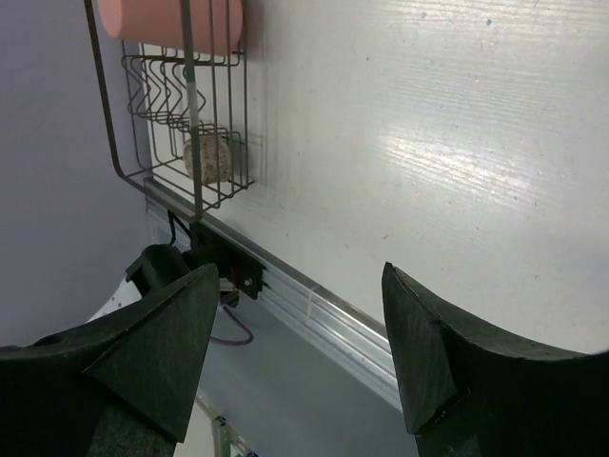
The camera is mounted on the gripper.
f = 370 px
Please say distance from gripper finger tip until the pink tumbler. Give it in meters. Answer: 0.342 m
